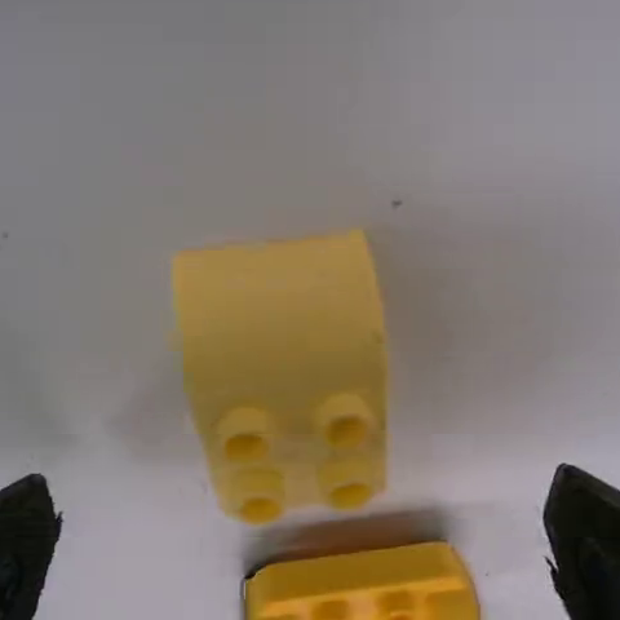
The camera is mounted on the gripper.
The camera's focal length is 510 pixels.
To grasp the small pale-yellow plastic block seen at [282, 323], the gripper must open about 31 millimeters.
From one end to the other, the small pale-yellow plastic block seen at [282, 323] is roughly 48 millimeters.
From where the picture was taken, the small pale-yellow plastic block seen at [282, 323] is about 79 millimeters away.
